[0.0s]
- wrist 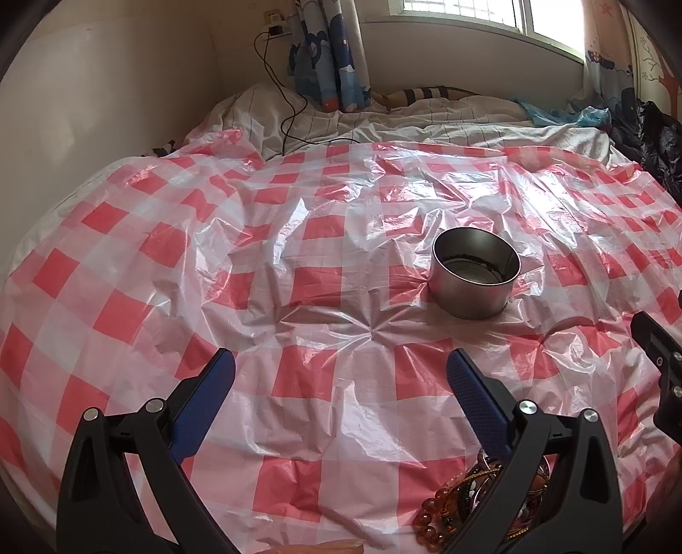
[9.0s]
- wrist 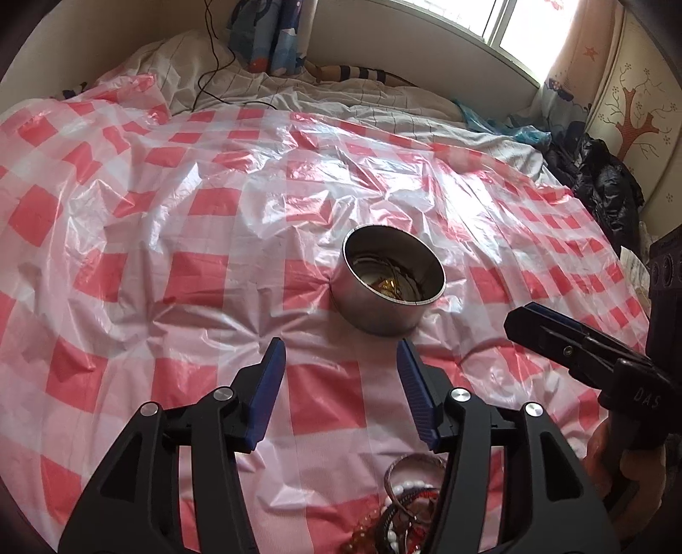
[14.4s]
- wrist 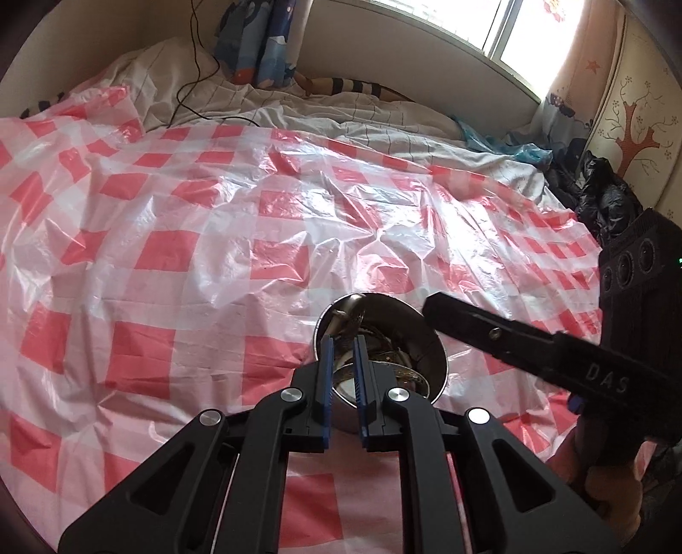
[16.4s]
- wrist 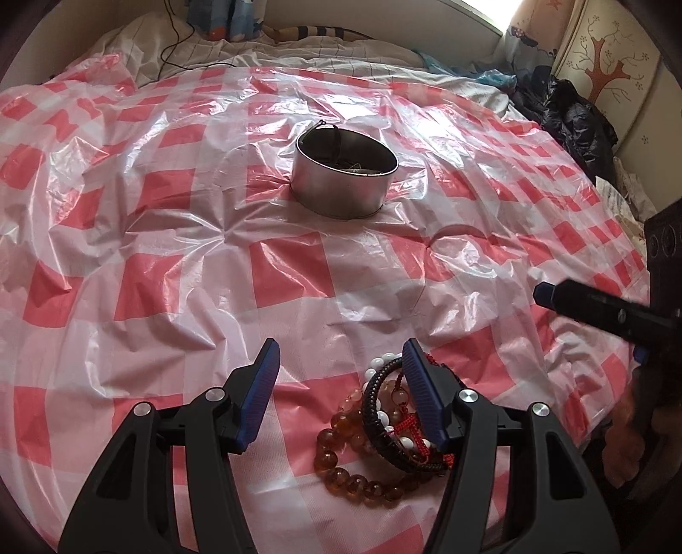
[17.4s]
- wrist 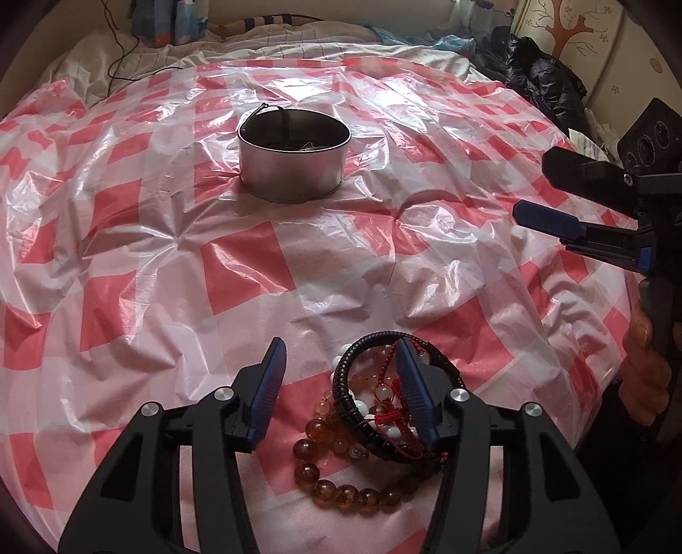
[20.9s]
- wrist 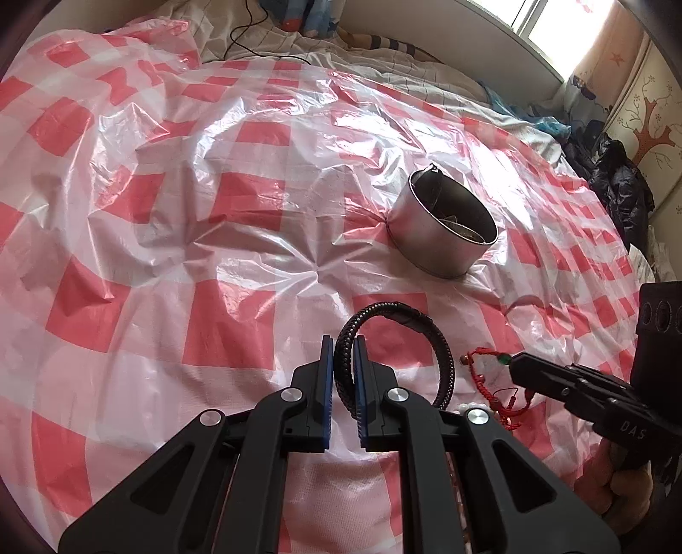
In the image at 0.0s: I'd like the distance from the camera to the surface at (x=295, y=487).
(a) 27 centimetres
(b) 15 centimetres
b
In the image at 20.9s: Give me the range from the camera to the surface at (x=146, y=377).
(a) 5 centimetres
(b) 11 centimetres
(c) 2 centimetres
b
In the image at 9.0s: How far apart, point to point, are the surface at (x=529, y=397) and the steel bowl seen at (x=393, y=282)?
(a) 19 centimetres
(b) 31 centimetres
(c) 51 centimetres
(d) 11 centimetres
a
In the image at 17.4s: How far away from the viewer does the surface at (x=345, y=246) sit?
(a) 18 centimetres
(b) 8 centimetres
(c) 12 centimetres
a
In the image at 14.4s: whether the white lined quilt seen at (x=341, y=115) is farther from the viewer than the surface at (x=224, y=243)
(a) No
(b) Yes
b
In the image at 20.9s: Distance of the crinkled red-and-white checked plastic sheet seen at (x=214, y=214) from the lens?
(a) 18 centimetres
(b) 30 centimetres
a
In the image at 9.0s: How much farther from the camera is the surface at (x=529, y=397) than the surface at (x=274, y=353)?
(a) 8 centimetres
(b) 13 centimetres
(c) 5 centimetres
a
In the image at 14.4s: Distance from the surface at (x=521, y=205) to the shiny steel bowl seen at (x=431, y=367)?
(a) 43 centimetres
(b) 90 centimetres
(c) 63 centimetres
c
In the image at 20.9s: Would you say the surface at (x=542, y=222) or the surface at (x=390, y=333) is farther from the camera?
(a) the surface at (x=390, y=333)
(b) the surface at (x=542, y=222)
b
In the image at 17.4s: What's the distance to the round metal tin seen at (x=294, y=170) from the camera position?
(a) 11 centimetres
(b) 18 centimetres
b
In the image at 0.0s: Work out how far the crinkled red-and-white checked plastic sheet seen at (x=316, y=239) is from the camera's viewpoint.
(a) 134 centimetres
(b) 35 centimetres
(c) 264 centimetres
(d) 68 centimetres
b
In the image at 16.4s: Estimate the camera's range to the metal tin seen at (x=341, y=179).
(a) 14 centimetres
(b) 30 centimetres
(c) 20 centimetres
c
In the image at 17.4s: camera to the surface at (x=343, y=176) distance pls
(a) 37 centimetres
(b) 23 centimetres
b
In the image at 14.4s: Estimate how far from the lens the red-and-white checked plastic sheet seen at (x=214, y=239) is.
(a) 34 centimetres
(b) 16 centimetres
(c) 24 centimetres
c
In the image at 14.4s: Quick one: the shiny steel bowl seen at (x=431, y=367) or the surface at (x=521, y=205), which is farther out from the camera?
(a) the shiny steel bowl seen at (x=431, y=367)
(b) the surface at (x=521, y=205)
b
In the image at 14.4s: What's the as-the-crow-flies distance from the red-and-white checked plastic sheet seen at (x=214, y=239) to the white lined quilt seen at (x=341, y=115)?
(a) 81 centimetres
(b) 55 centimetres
b
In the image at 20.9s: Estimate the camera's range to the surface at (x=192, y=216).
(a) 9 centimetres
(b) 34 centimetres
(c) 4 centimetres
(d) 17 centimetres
d
